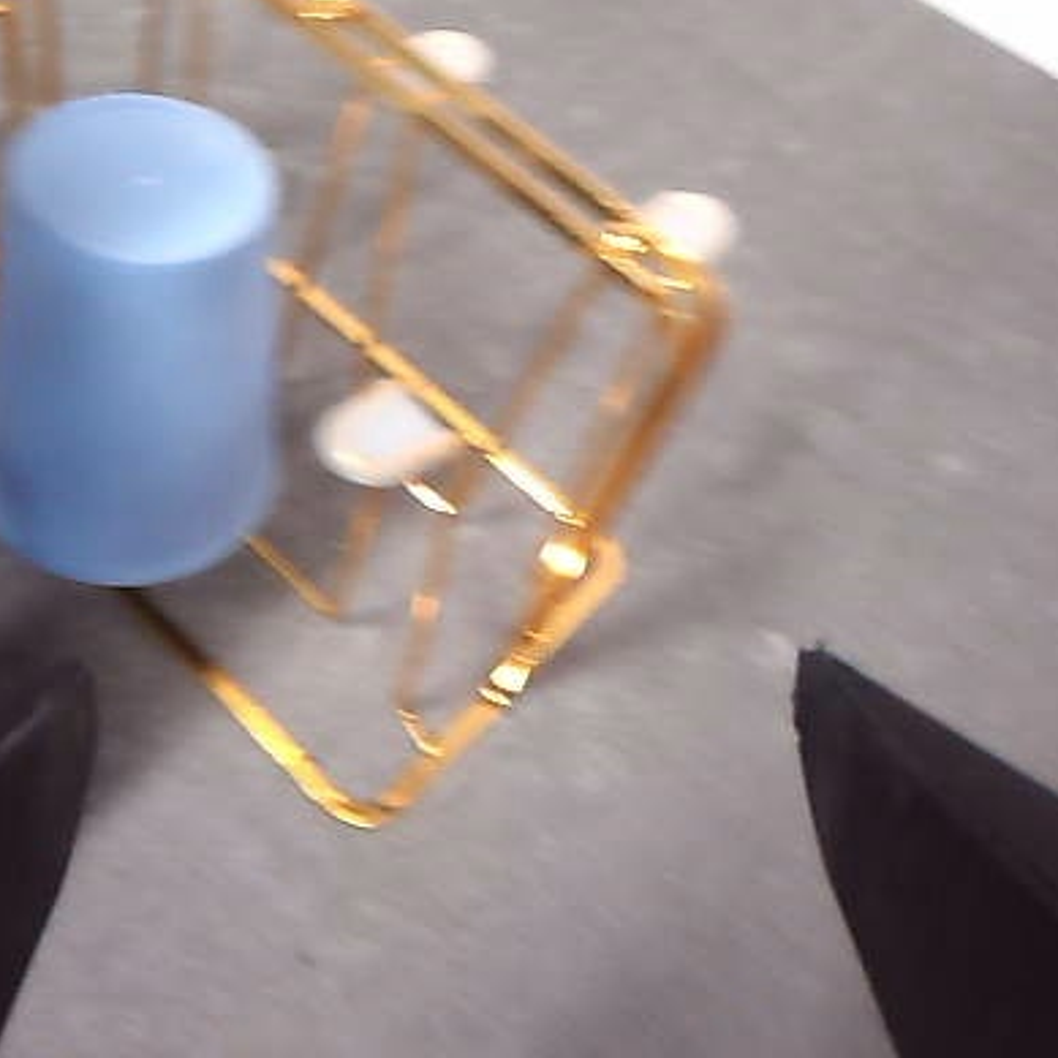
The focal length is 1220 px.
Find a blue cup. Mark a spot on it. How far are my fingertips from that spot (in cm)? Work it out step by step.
Where the fingertips would meet: at (456, 695), depth ~ 12.3 cm
Blue cup: at (126, 471), depth ~ 29.6 cm
Forward = object depth - fingertip depth = 29.6 - 12.3 = 17.3 cm
Right of the fingertips ~ -7.8 cm
Down from the fingertips ~ -1.3 cm
Total distance = sqrt(forward**2 + right**2 + down**2) = sqrt(17.3**2 + (-7.8)**2 + (-1.3)**2) = 19.0 cm
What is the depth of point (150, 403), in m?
0.282
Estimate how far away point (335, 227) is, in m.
0.482
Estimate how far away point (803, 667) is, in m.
0.125
